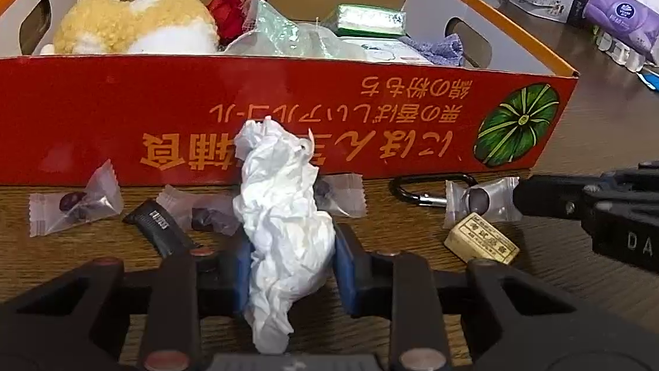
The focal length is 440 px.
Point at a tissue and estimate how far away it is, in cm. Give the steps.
Pixel: (284, 223)
Edge pixels: (249, 238), (333, 228)
Span in the image = sqrt((333 - 249)^2 + (238 - 228)^2) = 85 px
Real span: about 2.5 cm
Distance from the camera = focal length * real span / span in the image = 440 * 2.5 / 85 = 12.9 cm
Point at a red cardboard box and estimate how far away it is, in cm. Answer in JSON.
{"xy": [42, 120], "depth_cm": 16.2}
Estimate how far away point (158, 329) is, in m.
0.067
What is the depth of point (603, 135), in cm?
32.6
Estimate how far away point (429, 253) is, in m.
0.191
